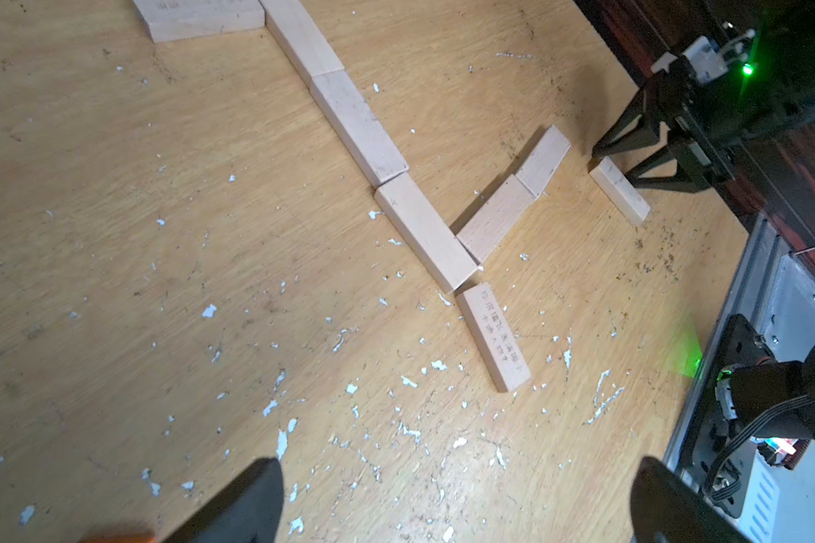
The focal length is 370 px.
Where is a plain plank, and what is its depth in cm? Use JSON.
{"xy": [180, 13], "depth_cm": 24.2}
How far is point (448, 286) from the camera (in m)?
0.27
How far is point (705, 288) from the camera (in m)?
0.43
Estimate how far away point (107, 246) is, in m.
0.20
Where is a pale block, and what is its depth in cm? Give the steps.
Pixel: (420, 225)
Edges: (387, 182), (463, 282)
Size in the image = sqrt((463 - 387)^2 + (282 - 182)^2) = 126 px
True size: about 9.0 cm
Distance = focal length * true size / size in the image = 370 * 9.0 / 126 = 26.4 cm
